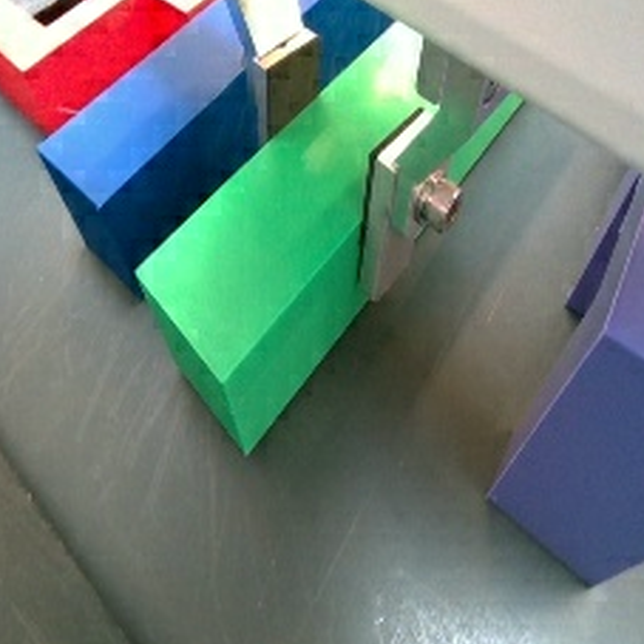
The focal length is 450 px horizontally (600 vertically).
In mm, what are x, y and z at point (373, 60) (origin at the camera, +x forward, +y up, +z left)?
(169, 75, -20)

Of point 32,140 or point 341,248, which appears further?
point 32,140

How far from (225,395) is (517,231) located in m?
0.121

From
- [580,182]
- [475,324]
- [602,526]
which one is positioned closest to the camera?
[602,526]

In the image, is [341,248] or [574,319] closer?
[341,248]

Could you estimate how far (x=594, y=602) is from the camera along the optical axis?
118mm

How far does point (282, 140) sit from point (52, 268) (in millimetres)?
99

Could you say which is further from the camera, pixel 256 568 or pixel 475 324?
pixel 475 324

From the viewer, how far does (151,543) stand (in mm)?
125

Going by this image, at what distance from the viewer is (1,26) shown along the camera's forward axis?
19.2cm

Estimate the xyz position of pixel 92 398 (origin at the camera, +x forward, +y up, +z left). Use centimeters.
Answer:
(14.5, -1.9, 7.7)

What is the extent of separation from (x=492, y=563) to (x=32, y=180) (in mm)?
212

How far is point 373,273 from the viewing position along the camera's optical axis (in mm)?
143

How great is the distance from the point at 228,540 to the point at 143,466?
0.033 m

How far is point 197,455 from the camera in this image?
5.36 inches

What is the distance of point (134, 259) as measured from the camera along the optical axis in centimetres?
15.0

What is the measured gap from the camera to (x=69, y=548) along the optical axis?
4.91 inches

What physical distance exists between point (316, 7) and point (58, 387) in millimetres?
146

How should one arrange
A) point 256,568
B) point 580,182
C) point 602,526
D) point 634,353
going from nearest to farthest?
1. point 634,353
2. point 602,526
3. point 256,568
4. point 580,182

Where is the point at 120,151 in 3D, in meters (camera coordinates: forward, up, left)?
(0.142, 0.042, 0.066)

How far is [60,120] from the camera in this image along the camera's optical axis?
19.7cm

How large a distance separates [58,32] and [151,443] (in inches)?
5.88

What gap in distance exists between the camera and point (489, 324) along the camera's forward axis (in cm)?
15.4
